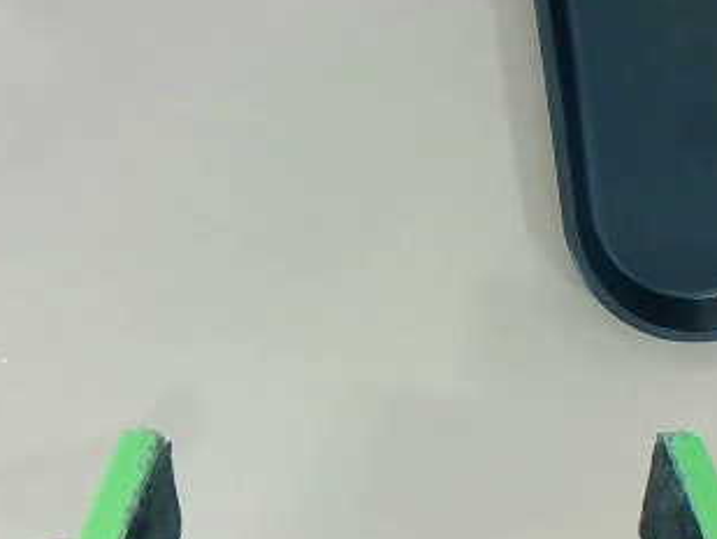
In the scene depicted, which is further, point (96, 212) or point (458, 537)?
point (458, 537)

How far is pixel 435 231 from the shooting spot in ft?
1.03

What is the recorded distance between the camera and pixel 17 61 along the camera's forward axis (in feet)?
0.97

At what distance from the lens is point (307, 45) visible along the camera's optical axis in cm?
29.2

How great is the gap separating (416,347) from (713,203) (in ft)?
0.43

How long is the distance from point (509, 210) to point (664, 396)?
10.7 cm

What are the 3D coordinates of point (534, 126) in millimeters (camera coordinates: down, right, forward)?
(-52, 65, 300)

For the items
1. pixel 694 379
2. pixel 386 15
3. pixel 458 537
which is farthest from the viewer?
pixel 458 537

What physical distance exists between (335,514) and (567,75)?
20.5cm

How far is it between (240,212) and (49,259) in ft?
0.26

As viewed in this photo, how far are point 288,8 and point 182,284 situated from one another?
0.368ft

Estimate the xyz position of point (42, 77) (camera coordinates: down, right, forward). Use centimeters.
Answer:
(-7.1, -12.0, 29.6)

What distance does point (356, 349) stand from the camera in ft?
1.08

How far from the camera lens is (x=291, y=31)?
0.29 metres

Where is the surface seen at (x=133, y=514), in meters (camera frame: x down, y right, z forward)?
(0.034, -0.032, 0.112)

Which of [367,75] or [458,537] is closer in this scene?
[367,75]

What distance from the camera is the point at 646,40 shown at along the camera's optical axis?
0.29 metres

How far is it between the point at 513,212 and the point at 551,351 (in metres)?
0.06

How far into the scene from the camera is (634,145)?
0.979ft

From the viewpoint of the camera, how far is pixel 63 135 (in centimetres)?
30.3

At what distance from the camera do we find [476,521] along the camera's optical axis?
0.35 meters

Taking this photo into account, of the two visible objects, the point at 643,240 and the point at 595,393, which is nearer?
the point at 643,240

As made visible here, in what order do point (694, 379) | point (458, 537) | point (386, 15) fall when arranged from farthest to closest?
1. point (458, 537)
2. point (694, 379)
3. point (386, 15)
